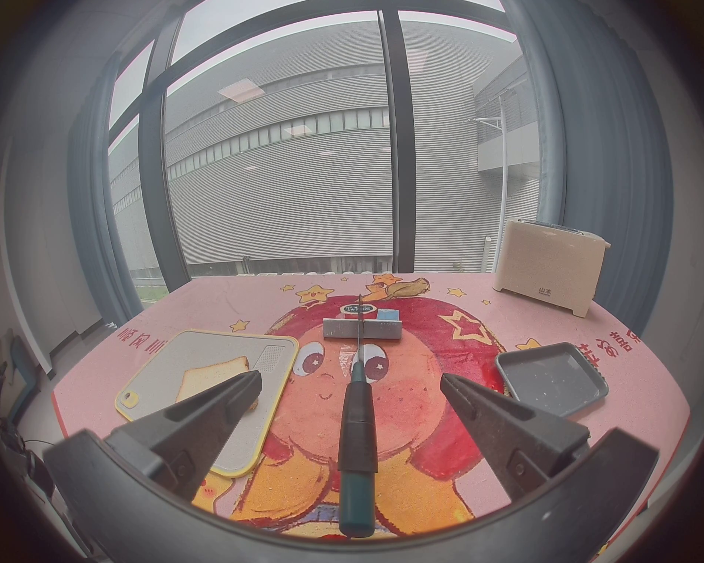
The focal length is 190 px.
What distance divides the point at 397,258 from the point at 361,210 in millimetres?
275

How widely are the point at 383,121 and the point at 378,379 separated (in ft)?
2.960

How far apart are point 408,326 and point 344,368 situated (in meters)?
0.122

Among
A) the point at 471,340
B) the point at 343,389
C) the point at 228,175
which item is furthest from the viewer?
the point at 228,175

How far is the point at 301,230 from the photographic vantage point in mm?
902

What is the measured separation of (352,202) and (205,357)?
0.779 metres

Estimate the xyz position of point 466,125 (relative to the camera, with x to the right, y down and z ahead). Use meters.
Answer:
(0.467, -0.639, 0.575)

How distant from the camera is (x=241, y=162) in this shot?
2.565ft

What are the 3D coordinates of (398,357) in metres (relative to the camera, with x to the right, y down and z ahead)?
(0.059, 0.097, 0.231)

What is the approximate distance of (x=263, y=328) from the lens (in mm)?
297

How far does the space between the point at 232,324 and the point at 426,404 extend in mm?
327

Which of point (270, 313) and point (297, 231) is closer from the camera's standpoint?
point (270, 313)

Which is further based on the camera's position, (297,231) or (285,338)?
(297,231)

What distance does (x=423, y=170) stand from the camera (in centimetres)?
69.2

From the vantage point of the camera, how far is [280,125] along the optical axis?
0.694 metres

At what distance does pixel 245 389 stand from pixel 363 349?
0.190 m

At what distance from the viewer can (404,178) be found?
60.9 cm

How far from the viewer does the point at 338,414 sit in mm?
165

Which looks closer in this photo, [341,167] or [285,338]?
[285,338]

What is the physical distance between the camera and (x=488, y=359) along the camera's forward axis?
205mm

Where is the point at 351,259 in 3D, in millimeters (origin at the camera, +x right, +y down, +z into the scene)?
(-5, -107, 933)

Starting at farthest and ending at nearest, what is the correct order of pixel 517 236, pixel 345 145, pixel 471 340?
pixel 345 145 → pixel 517 236 → pixel 471 340

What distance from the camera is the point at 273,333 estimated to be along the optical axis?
11.20 inches
